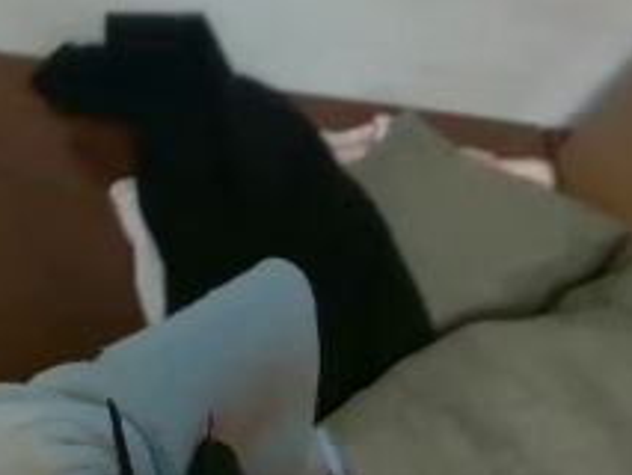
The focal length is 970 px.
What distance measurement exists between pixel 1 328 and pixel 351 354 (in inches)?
7.82

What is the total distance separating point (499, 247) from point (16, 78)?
337mm

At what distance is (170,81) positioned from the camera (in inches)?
24.00

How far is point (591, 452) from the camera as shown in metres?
0.571

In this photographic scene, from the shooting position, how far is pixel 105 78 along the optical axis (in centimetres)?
62.0

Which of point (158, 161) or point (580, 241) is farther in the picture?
point (580, 241)

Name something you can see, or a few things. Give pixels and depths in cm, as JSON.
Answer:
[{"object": "beige garment", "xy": [565, 440], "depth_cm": 56.9}, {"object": "black garment", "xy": [235, 173], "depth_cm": 59.4}]

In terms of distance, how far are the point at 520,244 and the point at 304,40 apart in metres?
0.201

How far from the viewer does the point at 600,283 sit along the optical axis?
25.49 inches

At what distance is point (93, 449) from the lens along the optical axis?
0.099 m

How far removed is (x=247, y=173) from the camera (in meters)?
0.594

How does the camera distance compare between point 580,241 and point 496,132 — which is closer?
point 580,241

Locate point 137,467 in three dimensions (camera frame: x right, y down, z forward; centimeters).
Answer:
(-1.7, 2.1, 9.0)

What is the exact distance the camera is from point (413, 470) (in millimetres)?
528

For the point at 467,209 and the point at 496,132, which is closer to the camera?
the point at 467,209

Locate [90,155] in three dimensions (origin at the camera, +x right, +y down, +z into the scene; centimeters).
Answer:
(-14.8, -5.3, 61.7)

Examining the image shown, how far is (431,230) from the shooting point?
63.4 centimetres
